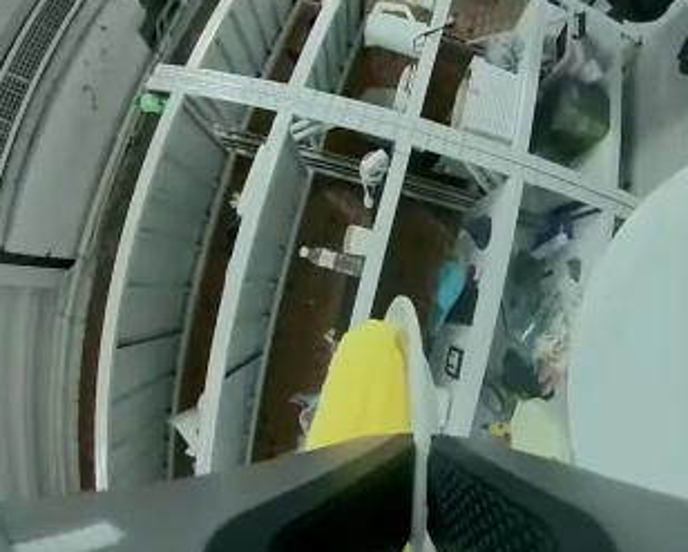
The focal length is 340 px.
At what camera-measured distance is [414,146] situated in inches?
41.88

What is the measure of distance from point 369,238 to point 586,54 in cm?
119.6

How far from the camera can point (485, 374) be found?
4.996 ft

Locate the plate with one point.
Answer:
[412,365]

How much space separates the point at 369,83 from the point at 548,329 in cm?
156.1

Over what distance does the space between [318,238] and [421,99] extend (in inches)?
33.84

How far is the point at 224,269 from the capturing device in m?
1.72

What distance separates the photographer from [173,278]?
1500mm

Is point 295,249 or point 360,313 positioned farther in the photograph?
point 295,249

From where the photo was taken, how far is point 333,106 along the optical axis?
108.0 centimetres

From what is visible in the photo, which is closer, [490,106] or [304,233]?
[490,106]

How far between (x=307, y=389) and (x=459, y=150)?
132.4 cm

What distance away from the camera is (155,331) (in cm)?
143.5

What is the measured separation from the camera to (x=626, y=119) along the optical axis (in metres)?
1.12

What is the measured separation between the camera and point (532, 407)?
915 mm

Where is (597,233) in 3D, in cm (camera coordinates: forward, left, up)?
(103.3, -94.2, 16.2)

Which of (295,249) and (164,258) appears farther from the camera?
(295,249)

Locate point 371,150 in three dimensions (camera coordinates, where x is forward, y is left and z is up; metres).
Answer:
(1.672, -0.128, 0.641)
